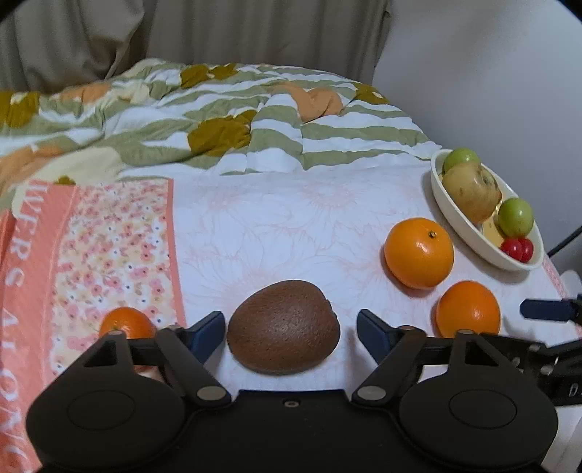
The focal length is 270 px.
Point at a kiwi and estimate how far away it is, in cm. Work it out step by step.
Pixel: (284, 326)
Edge pixels: (232, 355), (331, 307)
Apparent span = √((331 − 232)² + (355 − 307)²) = 110 px
Real span ≈ 6.1 cm
Distance = focal length × real span / apparent span = 270 × 6.1 / 110 = 15.0 cm
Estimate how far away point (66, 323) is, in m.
0.14
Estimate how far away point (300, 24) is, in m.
0.93
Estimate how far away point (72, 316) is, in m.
0.14
